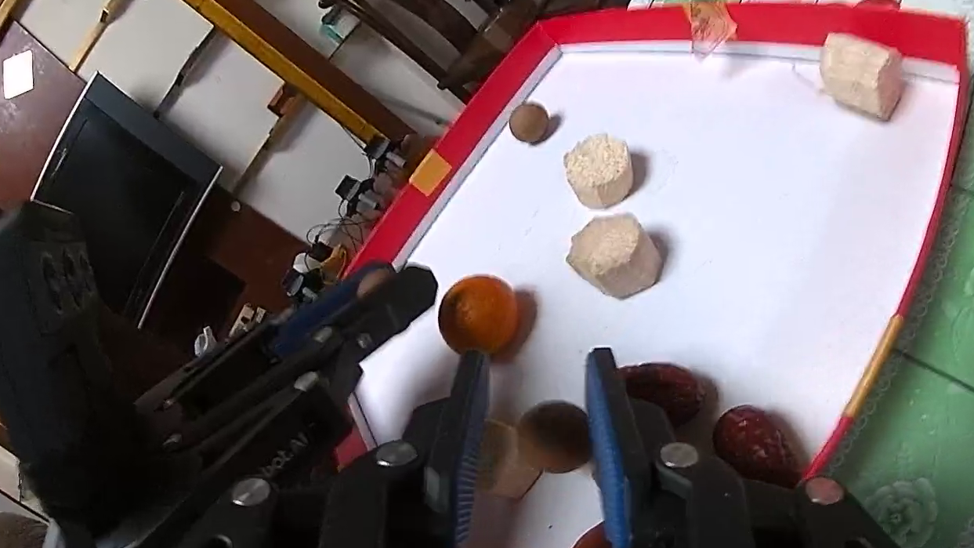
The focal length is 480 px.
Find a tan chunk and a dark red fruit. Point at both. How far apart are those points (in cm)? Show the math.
Tan chunk: at (614, 252), depth ≈ 15.6 cm
Dark red fruit: at (749, 440), depth ≈ 9.9 cm
Difference across the image ≈ 5.0 cm
Depth difference = 15.6 - 9.9 = 5.7 cm
Total distance = sqrt(difference across the image^2 + depth difference^2) = sqrt(5.0^2 + 5.7^2) = 7.6 cm
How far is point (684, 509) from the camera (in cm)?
6.1
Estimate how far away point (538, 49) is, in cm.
30.2
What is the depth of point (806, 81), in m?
0.164
